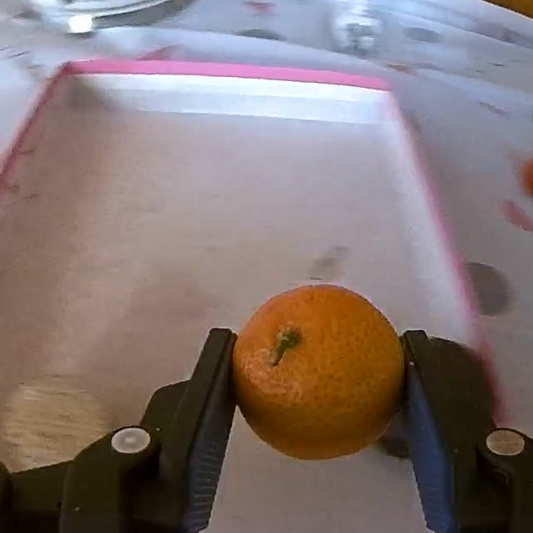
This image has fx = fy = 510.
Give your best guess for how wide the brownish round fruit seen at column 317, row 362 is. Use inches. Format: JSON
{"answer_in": 1.4}
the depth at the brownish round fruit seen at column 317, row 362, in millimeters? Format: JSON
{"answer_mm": 96}
